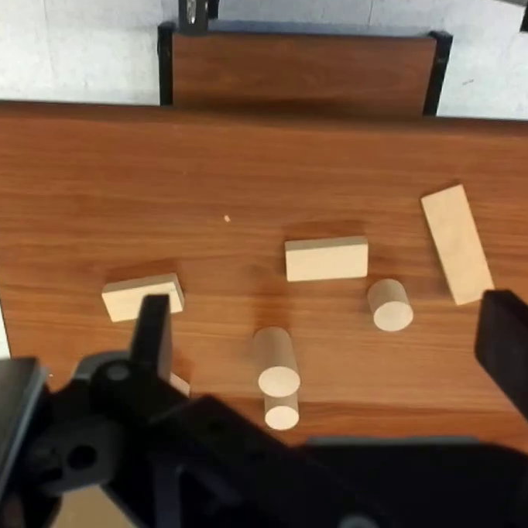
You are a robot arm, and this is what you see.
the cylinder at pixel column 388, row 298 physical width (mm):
28
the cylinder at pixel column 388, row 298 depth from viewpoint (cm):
43
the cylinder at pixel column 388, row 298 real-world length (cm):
4
